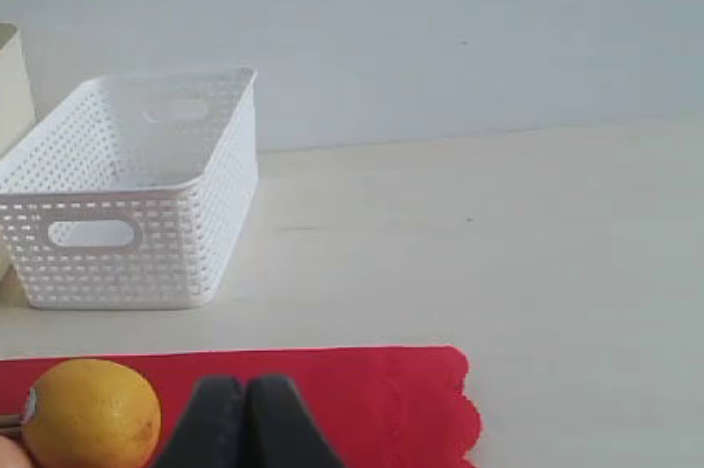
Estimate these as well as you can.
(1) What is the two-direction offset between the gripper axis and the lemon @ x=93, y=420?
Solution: Left: 2.5in / down: 5.4in.
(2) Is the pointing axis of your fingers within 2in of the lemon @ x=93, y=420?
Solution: No.
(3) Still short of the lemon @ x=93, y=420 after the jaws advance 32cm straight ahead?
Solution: No.
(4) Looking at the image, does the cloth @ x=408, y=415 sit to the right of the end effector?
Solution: Yes.
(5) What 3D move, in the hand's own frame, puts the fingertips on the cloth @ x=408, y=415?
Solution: Right: 3.2in / down: 6.1in / forward: 9.1in.
